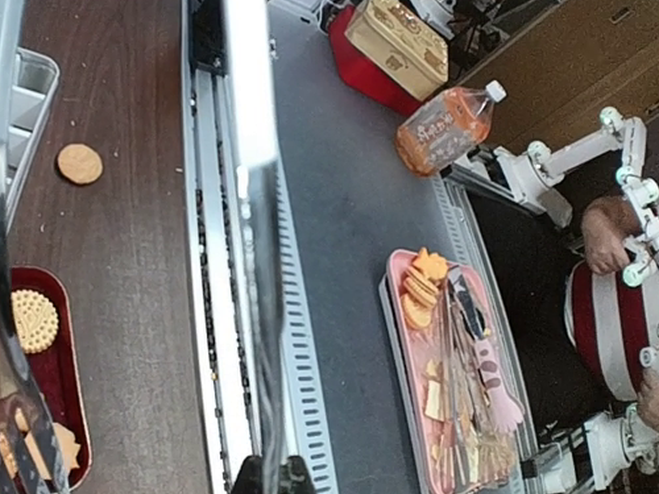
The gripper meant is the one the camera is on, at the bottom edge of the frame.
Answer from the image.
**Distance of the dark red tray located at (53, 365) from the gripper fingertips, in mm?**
261 mm.

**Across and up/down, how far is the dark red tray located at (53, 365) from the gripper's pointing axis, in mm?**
Left 163 mm; down 115 mm.

